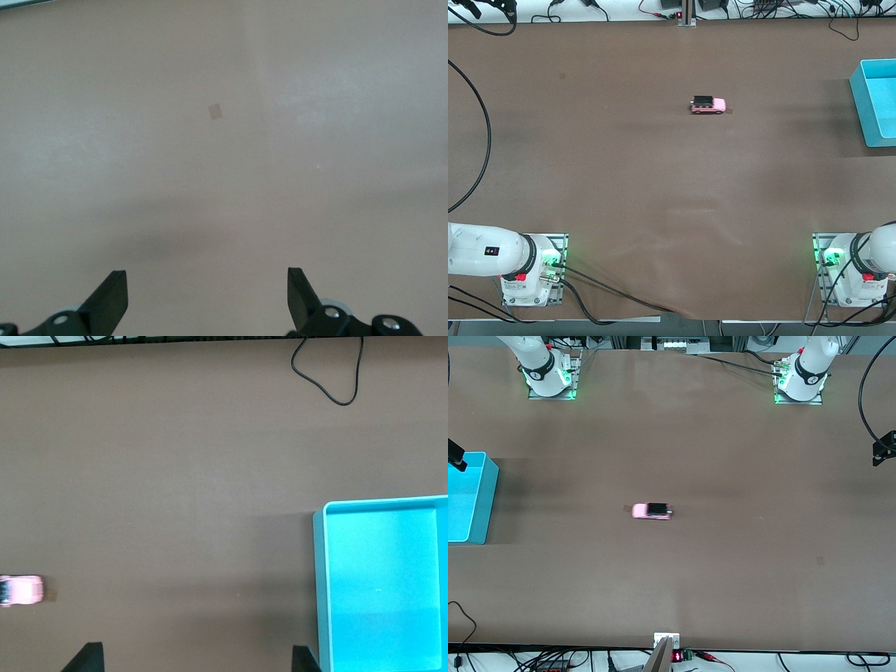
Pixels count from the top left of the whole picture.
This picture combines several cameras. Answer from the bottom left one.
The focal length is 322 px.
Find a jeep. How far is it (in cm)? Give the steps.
Position in the image: (0, 590)
Opposite edges: (1, 606), (2, 575)
Apparent span = √((2 − 1)² + (606 − 575)²) = 31 px
Actual span ≈ 5.4 cm
Distance = focal length × actual span ÷ apparent span = 322 × 5.4 ÷ 31 = 56.1 cm
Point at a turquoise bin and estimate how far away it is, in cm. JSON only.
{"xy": [319, 601], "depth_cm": 55.1}
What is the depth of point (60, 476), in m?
0.592
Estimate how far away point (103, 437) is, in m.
0.589
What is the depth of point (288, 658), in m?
0.585
